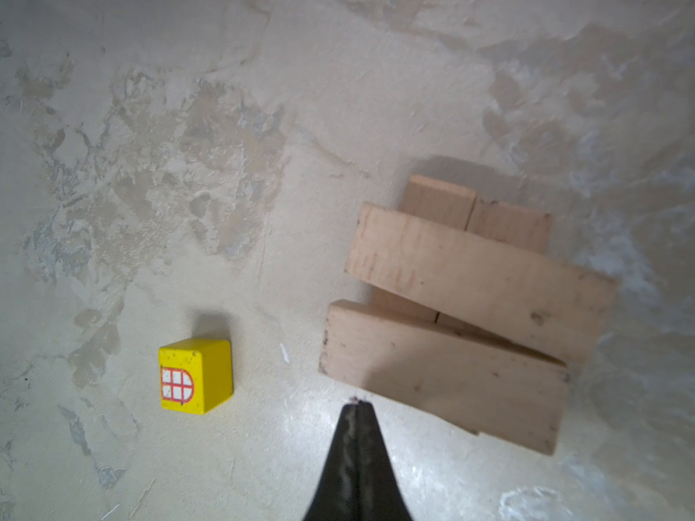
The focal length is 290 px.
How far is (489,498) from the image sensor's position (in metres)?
0.11

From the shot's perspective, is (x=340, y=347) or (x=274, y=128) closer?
(x=340, y=347)

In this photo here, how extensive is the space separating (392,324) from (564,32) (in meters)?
0.12

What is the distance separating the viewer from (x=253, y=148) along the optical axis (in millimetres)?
152

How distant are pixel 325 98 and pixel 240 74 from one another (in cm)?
5.3

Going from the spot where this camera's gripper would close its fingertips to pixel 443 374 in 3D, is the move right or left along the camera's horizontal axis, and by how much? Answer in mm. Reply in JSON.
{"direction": "right", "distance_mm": 29}

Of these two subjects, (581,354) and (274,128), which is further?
(274,128)

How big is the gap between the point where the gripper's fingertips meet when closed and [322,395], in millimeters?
47

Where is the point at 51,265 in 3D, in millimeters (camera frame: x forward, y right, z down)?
(217, -211, 4)

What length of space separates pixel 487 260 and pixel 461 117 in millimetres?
60

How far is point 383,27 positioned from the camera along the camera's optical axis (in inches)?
4.96

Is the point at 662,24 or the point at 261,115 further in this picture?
the point at 261,115

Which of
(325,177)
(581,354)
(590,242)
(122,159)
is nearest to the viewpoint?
(581,354)

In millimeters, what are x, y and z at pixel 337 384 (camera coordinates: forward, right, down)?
(136, -5, 54)

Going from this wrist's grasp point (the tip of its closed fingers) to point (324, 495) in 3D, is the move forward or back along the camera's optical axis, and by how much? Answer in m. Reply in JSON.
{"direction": "back", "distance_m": 0.033}

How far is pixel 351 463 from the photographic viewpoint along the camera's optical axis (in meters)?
0.07

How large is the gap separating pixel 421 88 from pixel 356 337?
98 millimetres

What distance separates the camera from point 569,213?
10.2cm

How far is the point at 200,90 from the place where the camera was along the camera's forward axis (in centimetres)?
16.4

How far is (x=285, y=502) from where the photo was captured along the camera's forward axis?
0.15m

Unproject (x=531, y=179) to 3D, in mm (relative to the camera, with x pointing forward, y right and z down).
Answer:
(107, 68, -28)

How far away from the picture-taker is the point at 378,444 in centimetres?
7.6

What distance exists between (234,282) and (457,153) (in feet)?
0.40

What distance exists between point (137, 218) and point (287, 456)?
0.16 meters

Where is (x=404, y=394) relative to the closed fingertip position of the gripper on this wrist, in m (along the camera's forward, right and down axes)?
(0.002, 0.017, -0.008)

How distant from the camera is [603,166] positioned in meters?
0.10

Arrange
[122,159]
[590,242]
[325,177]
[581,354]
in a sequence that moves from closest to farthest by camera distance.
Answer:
[581,354] → [590,242] → [325,177] → [122,159]
